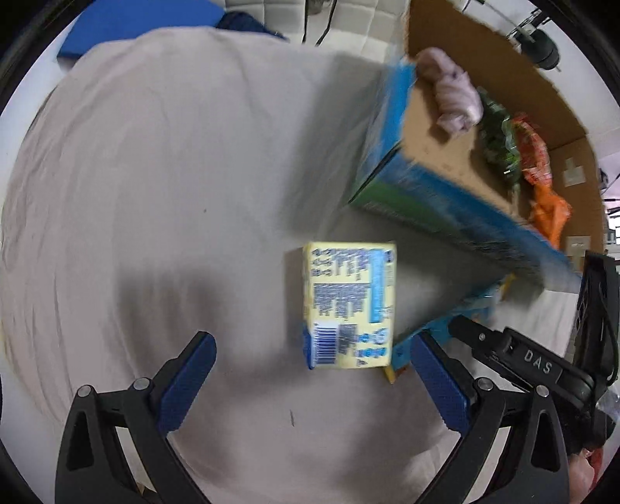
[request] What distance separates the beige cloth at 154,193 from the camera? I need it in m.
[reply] 0.170m
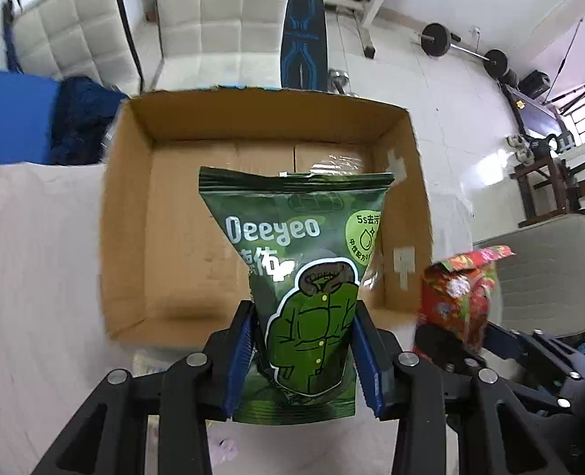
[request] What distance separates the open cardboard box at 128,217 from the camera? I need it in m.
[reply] 0.266m
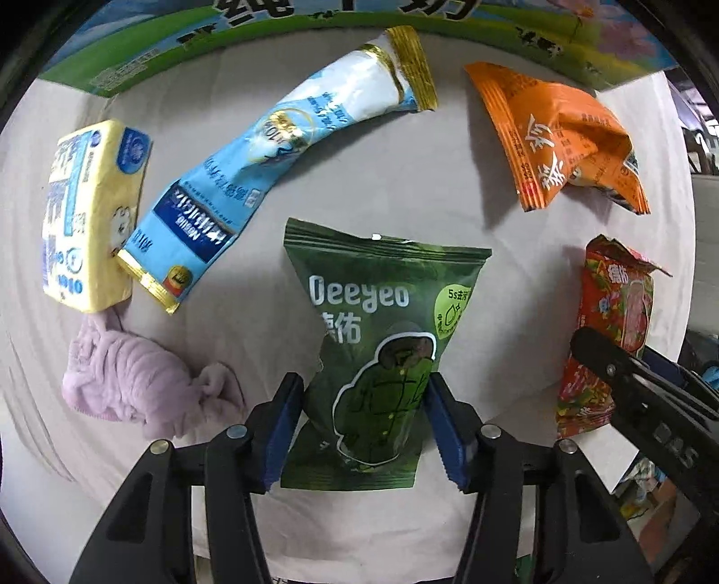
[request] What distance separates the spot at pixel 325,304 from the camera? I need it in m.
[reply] 0.084m
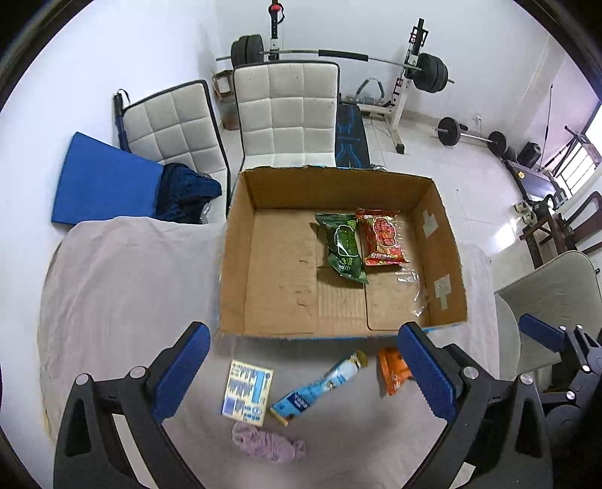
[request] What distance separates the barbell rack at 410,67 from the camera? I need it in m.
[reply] 1.123m
